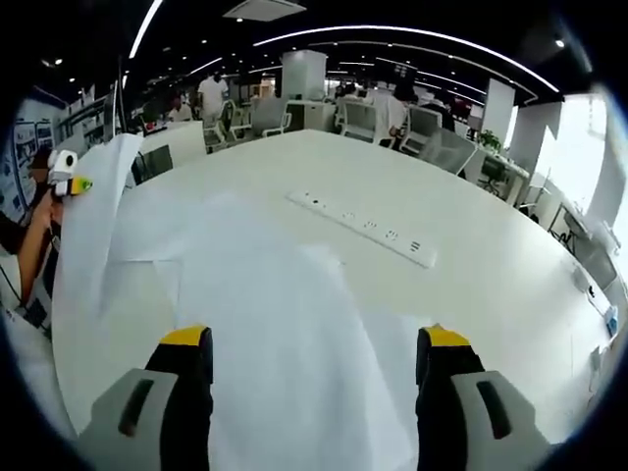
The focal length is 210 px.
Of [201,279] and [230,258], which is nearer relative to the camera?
[201,279]

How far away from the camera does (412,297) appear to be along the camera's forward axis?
0.233 m

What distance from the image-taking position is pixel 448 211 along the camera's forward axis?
0.411 meters

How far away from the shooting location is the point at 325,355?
0.177 m

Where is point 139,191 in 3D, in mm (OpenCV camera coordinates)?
(-504, -135, 427)

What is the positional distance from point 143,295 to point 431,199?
59.9 centimetres

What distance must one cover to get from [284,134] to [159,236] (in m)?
0.743

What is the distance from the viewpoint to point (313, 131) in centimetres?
92.0

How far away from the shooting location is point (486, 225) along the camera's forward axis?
0.384 metres

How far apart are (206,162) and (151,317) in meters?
0.540

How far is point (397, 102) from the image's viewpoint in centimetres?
174.5

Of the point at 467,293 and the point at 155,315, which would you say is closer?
the point at 155,315

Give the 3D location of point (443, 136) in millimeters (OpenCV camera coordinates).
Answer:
(673, -532, 832)

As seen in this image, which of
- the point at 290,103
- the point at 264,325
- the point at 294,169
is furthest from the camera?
the point at 290,103

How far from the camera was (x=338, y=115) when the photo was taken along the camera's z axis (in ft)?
9.871

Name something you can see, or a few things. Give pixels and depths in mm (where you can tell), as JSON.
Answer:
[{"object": "worktop", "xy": [491, 265], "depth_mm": 278}, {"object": "scattered papers", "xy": [305, 383], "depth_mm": 155}, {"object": "long power strip", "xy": [364, 223], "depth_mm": 348}, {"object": "lifted sheet", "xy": [93, 256]}]

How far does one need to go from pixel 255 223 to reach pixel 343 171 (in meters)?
0.304

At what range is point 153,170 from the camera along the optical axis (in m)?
1.401
